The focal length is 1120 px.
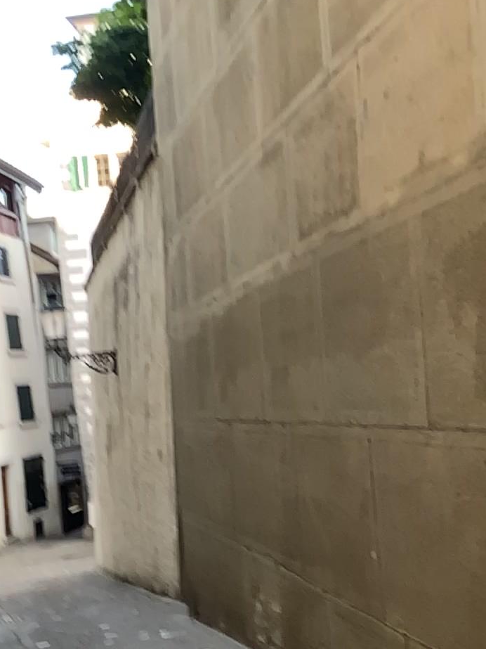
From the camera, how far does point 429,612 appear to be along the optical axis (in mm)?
4511

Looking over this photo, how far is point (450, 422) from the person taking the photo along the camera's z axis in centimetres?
420

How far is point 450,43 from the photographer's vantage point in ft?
13.2

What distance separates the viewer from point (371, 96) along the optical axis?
4864 mm

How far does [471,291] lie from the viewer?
3.97 m
